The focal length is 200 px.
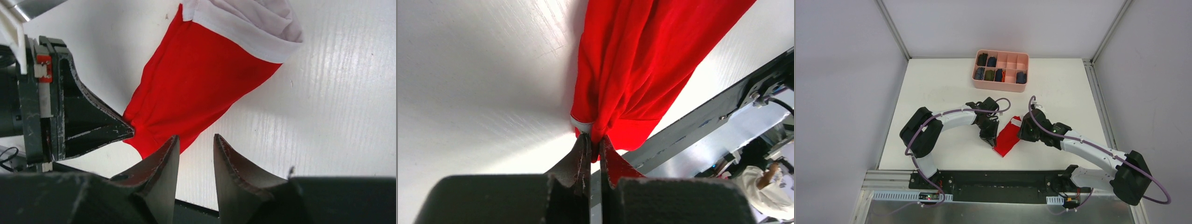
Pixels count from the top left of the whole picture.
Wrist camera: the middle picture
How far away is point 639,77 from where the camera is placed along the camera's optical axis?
117mm

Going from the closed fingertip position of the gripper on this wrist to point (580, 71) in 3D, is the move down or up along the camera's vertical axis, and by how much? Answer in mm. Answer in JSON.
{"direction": "up", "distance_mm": 44}

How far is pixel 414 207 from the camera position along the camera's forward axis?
13.9cm

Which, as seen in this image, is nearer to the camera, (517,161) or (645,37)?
(645,37)

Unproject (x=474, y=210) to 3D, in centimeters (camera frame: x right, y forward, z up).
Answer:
(-1.7, 2.7, -1.3)

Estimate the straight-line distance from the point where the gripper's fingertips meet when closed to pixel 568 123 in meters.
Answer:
0.027

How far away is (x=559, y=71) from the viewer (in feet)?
0.389

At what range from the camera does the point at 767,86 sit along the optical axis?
29.9 cm

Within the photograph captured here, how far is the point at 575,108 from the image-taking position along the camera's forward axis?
12.8cm

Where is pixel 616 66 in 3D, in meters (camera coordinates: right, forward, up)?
(0.009, 0.107, 0.026)

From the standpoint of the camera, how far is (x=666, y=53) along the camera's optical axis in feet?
0.402

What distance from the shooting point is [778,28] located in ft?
0.674

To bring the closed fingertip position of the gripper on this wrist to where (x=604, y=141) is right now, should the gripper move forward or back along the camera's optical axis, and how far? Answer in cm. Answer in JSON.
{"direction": "back", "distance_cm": 2.8}

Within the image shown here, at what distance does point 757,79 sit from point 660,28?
0.265 m

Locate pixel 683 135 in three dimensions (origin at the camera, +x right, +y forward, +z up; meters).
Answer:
(0.134, 0.315, -0.032)

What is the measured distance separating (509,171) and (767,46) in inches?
11.89

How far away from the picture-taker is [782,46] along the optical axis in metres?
0.244

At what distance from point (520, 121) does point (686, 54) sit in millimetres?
118

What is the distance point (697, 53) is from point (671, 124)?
14.7 cm

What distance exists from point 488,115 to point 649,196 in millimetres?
114

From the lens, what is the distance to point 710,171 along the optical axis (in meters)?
0.798

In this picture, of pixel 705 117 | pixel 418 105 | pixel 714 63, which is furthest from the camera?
pixel 705 117

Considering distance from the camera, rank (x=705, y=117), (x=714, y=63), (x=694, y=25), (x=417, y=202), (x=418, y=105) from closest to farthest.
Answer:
(x=418, y=105) < (x=694, y=25) < (x=417, y=202) < (x=714, y=63) < (x=705, y=117)

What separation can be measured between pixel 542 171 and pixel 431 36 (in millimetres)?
140

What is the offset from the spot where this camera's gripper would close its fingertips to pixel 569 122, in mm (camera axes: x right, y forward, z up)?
(-21, 7, 13)

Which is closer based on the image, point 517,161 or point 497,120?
point 497,120

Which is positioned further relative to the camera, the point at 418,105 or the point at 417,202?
the point at 417,202
